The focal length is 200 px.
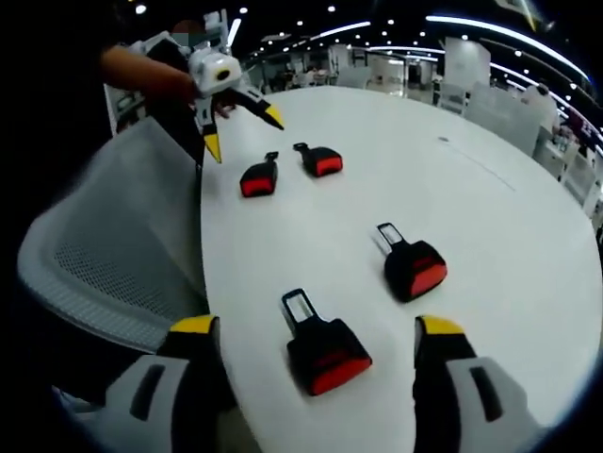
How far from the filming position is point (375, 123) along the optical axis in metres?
0.511

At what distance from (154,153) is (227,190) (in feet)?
0.562

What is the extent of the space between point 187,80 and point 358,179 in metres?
0.361

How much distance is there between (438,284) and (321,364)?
0.125 meters

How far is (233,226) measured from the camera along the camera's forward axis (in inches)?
9.76

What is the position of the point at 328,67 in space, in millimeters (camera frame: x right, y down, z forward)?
(595, -4774, 4323)

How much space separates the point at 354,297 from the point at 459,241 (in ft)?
0.503

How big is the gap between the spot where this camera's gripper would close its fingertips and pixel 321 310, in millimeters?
37

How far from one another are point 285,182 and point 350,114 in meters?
0.470

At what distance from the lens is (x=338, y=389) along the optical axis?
112mm

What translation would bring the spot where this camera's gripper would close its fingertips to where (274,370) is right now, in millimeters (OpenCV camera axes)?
(-30, 47, 1)

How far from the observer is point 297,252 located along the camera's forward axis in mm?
208

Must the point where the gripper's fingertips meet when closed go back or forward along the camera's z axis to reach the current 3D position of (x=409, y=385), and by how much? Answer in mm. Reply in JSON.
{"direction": "back", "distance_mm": 22}

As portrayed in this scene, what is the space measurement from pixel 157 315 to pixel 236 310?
3.04 inches

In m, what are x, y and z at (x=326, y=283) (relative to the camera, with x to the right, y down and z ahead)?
(0.017, 0.048, 0.179)

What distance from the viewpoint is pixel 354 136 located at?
433 millimetres

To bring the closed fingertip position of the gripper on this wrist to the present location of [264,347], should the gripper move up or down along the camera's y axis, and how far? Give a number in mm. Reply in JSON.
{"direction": "down", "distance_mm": 34}

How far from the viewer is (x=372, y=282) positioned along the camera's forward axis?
0.571 ft

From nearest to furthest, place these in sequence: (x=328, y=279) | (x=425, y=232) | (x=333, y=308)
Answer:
1. (x=333, y=308)
2. (x=328, y=279)
3. (x=425, y=232)

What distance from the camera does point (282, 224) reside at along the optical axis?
241 millimetres

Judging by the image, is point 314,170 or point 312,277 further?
point 314,170

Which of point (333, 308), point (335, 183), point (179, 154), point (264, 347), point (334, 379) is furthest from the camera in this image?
point (179, 154)

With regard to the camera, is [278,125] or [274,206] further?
[278,125]

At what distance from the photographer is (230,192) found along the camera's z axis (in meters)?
0.309

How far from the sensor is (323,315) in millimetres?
158

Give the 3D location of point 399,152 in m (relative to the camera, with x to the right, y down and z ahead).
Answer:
(0.192, -0.164, 0.359)
